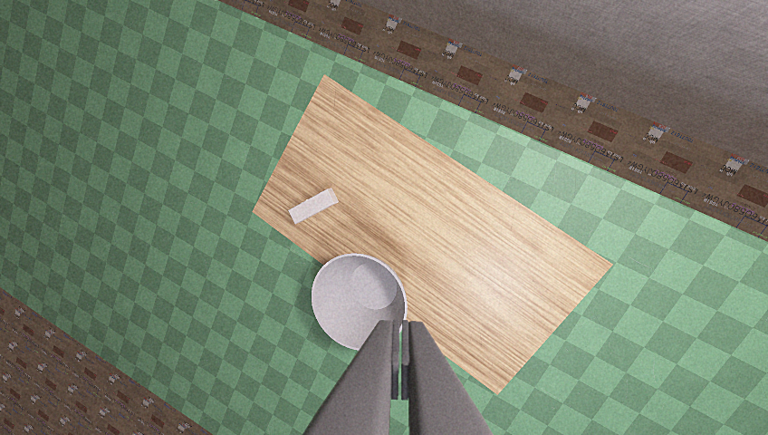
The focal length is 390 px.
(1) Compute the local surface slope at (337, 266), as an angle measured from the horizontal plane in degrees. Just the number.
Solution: 69
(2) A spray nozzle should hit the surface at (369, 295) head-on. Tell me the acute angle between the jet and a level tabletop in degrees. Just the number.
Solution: 90
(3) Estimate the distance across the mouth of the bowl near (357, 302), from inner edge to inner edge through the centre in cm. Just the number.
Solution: 12.6
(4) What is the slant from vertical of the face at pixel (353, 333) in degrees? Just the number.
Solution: 20
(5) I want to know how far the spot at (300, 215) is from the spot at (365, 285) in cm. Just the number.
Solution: 14.1
